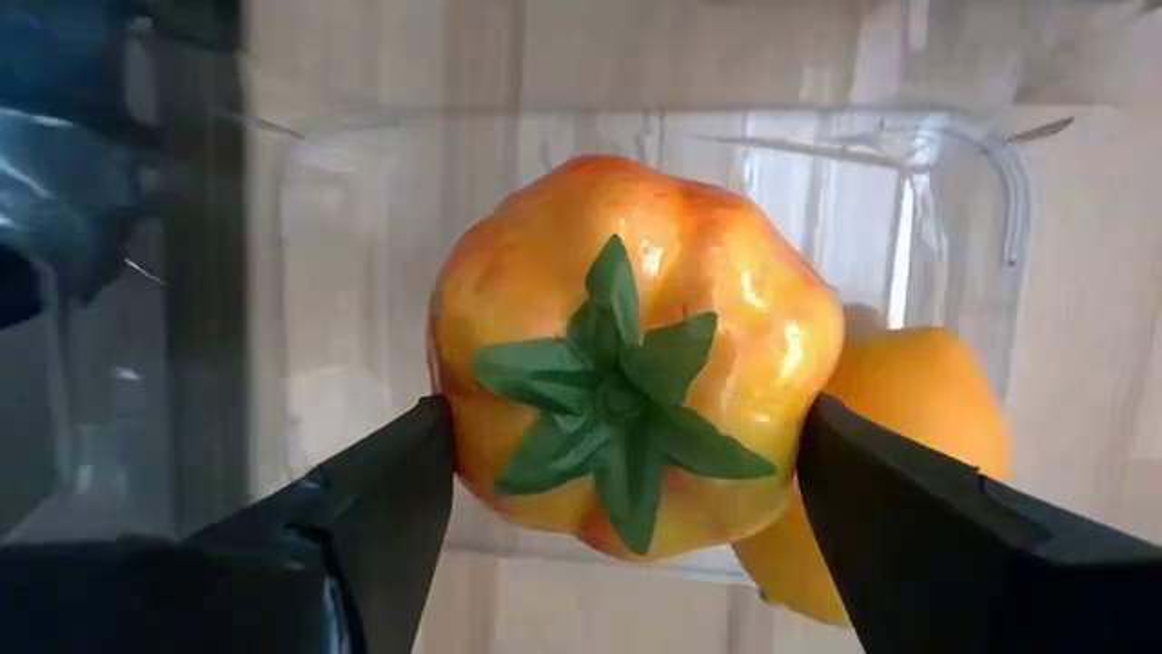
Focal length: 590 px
Give me the range from the camera to the orange-yellow pepper located at 636,320. Give it in centimetres. Format: JSON
=> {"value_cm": 9.0}
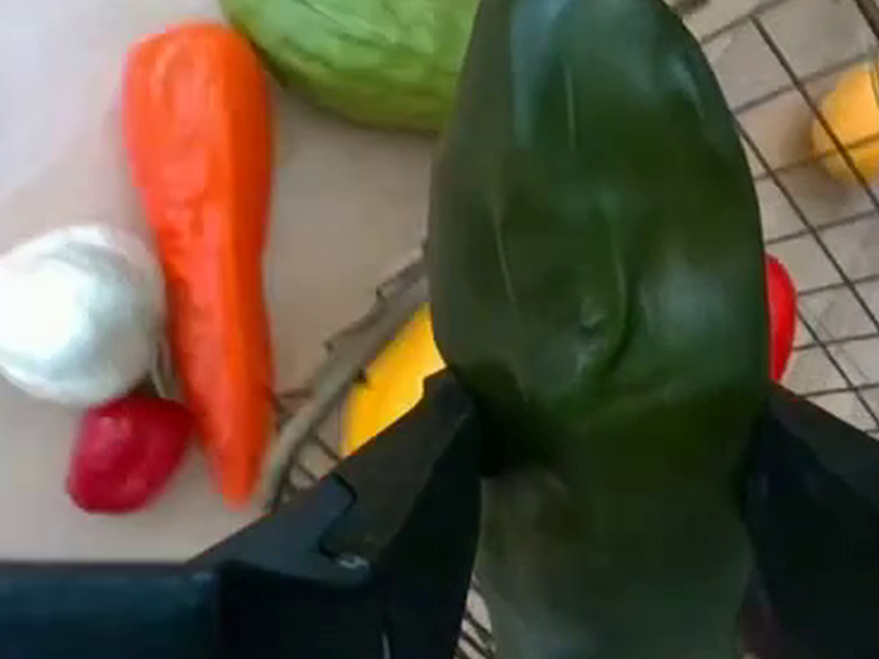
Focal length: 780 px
Give me the range from the camera to the carrot located at 192,80. Give it in centimetres. Format: JSON
=> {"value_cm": 20.7}
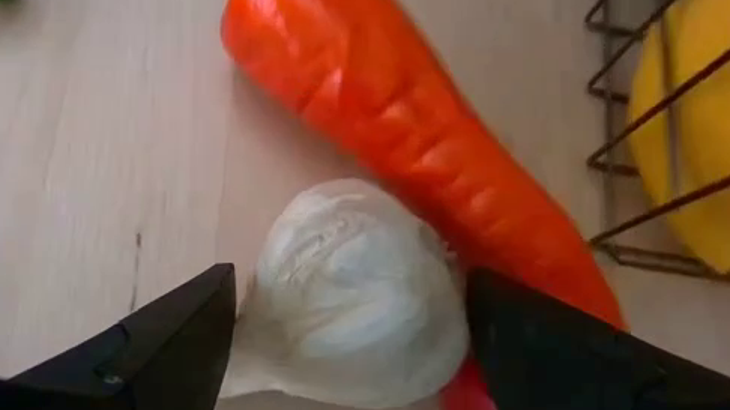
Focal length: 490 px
Give me the range from the camera to the carrot located at 325,41. Give it in centimetres. Format: JSON
=> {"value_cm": 10.5}
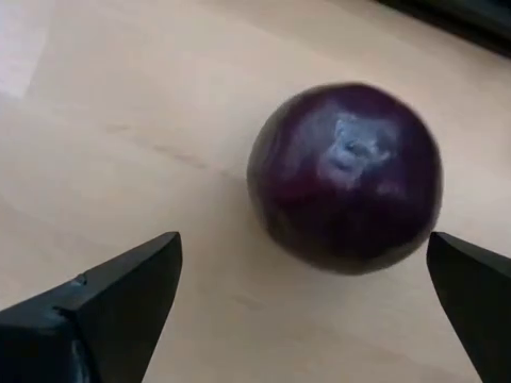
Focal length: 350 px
Give me the range from the camera to the dark purple round fruit located at 344,173. Give it in centimetres. Format: JSON
=> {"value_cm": 10.1}
